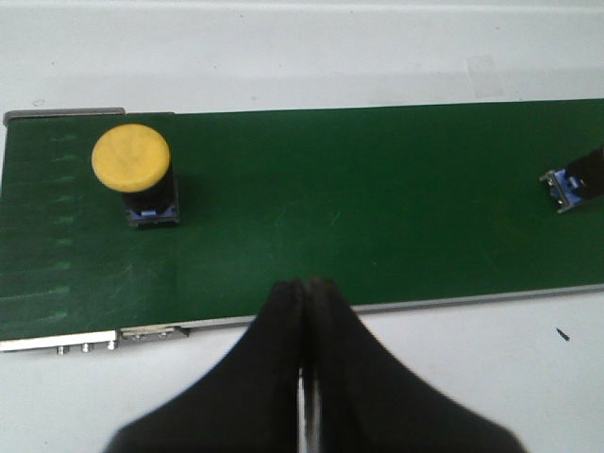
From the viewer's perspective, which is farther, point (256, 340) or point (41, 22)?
point (41, 22)

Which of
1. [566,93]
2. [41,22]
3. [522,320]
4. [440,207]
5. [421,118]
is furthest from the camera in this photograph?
[566,93]

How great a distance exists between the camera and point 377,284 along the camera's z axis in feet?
1.016

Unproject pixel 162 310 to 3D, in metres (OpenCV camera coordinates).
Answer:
(-0.087, 0.065, 0.288)

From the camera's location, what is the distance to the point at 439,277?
1.036 ft

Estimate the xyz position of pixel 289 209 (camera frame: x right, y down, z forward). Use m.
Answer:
(-0.009, 0.003, 0.320)

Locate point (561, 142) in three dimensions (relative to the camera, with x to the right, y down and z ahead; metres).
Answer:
(0.200, -0.049, 0.361)

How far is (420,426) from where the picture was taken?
6.1 cm

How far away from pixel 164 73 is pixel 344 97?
166mm

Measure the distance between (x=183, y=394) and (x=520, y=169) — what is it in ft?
1.113

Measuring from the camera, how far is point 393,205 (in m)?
0.330

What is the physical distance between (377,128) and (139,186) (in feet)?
0.609

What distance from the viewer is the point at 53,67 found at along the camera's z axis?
0.408 meters

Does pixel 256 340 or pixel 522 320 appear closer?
pixel 256 340

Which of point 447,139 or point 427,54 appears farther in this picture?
point 427,54

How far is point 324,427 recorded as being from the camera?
0.079 m

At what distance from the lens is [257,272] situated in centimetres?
30.3

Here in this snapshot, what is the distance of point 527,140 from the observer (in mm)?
359

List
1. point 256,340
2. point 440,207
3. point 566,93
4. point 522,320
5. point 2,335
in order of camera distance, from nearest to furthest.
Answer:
point 256,340 → point 2,335 → point 440,207 → point 522,320 → point 566,93

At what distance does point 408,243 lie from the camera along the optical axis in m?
0.322

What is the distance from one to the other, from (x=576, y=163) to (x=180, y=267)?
0.907ft

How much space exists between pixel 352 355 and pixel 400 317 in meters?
0.310

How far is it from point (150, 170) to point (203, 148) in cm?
9.7
